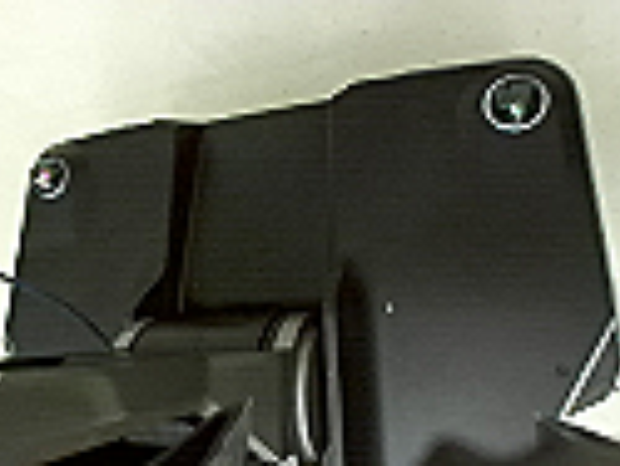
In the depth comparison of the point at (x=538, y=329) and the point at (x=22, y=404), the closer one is the point at (x=22, y=404).
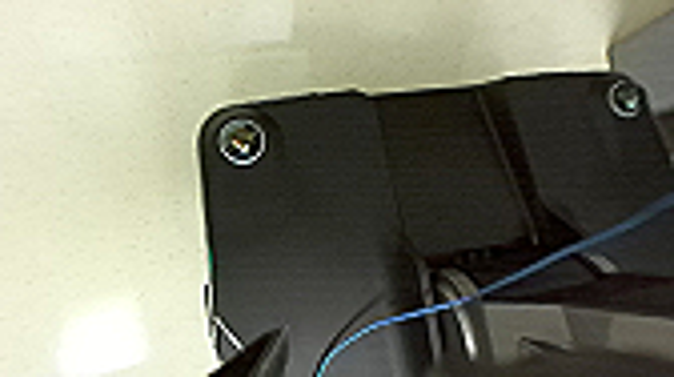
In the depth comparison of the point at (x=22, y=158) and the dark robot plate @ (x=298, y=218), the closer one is the dark robot plate @ (x=298, y=218).
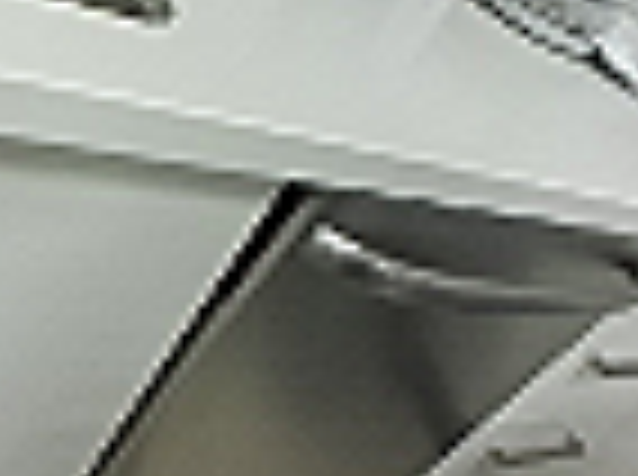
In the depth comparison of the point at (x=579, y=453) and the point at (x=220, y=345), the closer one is the point at (x=220, y=345).
